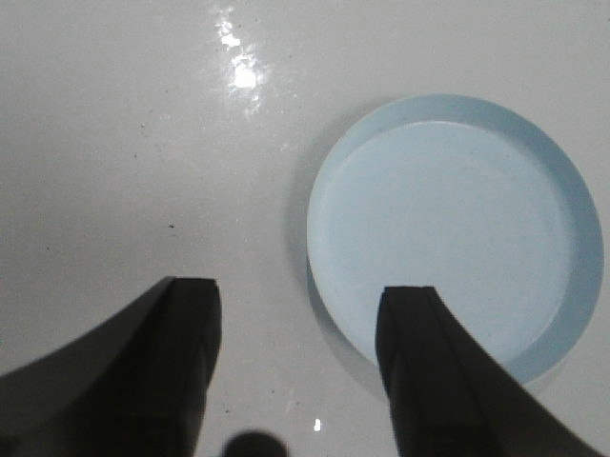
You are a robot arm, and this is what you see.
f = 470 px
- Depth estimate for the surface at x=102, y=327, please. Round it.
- ~9 centimetres.
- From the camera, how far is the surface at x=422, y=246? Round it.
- ~30 centimetres.
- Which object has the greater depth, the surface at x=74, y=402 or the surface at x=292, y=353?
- The surface at x=292, y=353.
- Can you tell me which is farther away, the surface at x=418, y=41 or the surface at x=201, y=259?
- The surface at x=418, y=41.
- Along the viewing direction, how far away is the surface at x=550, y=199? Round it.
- ~31 centimetres.
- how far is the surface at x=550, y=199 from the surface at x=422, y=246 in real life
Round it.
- ~9 centimetres.
